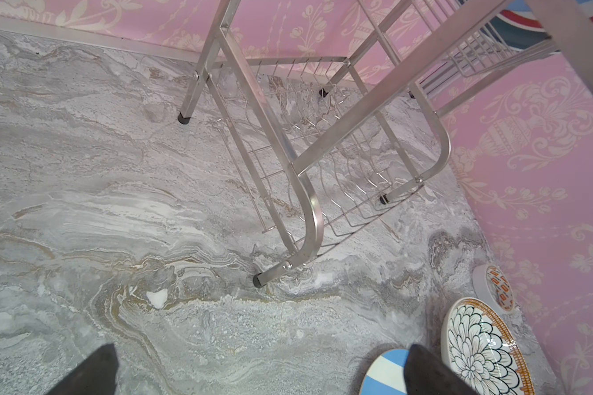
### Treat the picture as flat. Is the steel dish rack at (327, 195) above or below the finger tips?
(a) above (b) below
(a) above

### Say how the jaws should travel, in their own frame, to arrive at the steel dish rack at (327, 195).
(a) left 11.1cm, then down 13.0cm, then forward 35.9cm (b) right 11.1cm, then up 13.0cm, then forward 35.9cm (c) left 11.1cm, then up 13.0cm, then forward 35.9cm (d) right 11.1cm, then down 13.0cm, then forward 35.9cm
(d) right 11.1cm, then down 13.0cm, then forward 35.9cm

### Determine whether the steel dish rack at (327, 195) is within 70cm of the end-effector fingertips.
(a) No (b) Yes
(b) Yes

